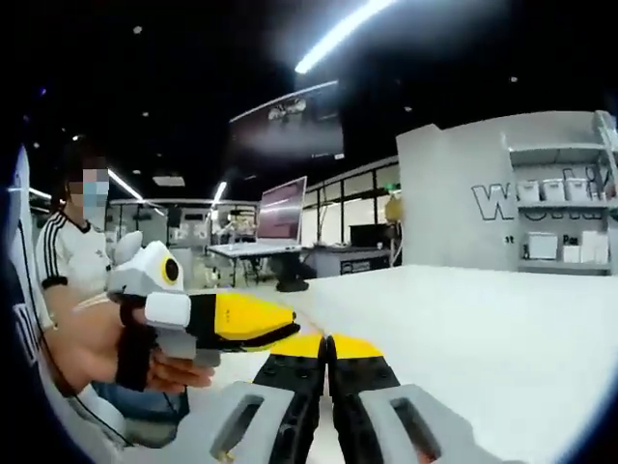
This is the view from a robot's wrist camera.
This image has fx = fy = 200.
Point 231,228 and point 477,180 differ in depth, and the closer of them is point 477,180.
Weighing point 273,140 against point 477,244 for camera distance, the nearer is point 273,140.
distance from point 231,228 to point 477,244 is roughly 494 cm
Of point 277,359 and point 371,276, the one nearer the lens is point 277,359.
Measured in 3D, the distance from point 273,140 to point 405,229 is 249 cm.
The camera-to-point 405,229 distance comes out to 278 cm.
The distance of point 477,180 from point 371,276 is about 235 cm.
